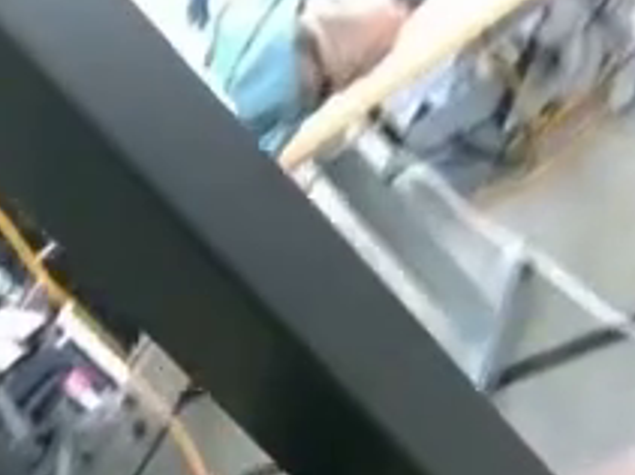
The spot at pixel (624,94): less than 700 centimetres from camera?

yes

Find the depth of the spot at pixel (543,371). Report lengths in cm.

225.3 centimetres

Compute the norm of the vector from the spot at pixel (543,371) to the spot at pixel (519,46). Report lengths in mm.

1732 millimetres

